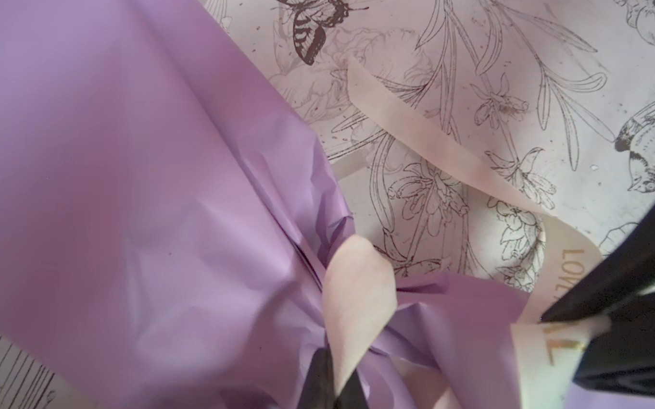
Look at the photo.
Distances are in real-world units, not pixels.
What is the Euclidean distance between the point at <306, 389> and the point at <566, 333>?
7.1 centimeters.
From this vantage point, how far off is the point at <486, 260>?
17.8 centimeters.
Between the point at <404, 333> and the point at <425, 236>, which is nearer the lens?
The point at <404, 333>.
Is the distance from the camera to the point at <566, 333> greater than the distance to the point at <550, 180>? (Y/N)
N.
In this picture, how far from the camera is the point at <306, 389>?
7.9 centimeters.
What's the camera depth reading for the point at <619, 73>?
22.0 centimeters.
